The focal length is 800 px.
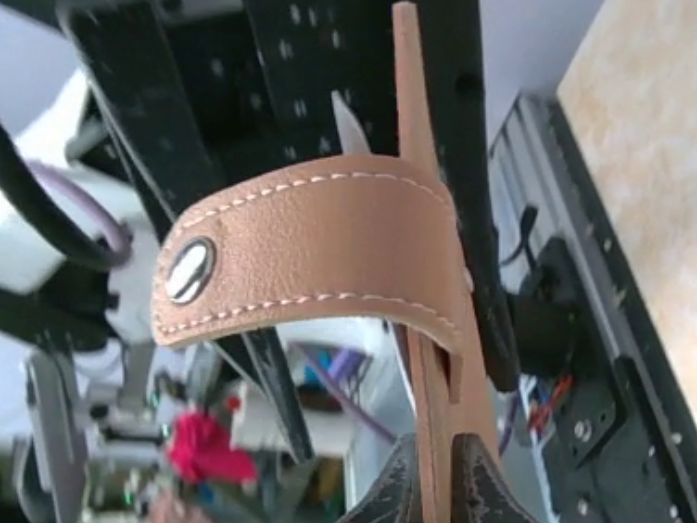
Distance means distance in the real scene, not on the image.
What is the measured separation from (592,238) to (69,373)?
0.643 meters

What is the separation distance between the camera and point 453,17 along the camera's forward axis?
0.212m

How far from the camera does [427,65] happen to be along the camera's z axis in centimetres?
21.3

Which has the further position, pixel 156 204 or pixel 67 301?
pixel 67 301

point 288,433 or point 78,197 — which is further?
point 78,197

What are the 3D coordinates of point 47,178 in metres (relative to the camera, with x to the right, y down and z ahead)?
(-0.141, -0.038, 0.411)

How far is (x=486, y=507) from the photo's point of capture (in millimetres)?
100

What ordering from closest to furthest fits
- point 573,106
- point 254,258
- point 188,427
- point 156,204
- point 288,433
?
point 254,258
point 288,433
point 156,204
point 573,106
point 188,427

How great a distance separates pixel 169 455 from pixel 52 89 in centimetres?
250.8

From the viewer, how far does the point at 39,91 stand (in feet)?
2.608

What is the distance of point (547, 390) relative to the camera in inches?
23.88

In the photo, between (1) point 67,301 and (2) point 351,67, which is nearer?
(2) point 351,67

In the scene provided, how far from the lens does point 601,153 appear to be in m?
0.634

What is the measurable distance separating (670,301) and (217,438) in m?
2.791

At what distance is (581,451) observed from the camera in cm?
55.2

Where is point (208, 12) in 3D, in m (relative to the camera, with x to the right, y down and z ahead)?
(-0.034, -0.062, 0.214)

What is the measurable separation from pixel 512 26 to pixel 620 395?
15.55 inches

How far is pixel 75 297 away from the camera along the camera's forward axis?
552 millimetres

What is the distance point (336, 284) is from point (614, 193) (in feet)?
1.739

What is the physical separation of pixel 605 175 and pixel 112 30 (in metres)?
0.491

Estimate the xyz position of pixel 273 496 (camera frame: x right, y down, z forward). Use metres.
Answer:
(-0.361, 1.158, 3.963)

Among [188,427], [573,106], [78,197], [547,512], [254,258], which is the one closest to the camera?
[254,258]

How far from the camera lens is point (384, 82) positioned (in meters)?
0.225
